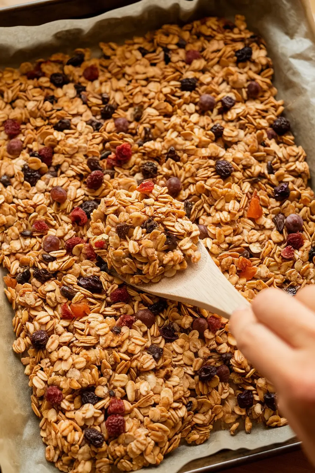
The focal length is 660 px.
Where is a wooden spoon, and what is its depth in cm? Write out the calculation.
Pixel: (200, 287)
Endpoints: (118, 276), (248, 303)
Span in pixels = √((248 - 118)² + (303 - 276)²) = 133 px
Physical span ≈ 9.5 cm
Distance = focal length · physical span / span in pixels = 660 · 9.5 / 133 = 47.1 cm
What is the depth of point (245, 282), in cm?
50.3
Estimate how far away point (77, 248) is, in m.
0.508
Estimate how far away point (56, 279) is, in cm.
50.3
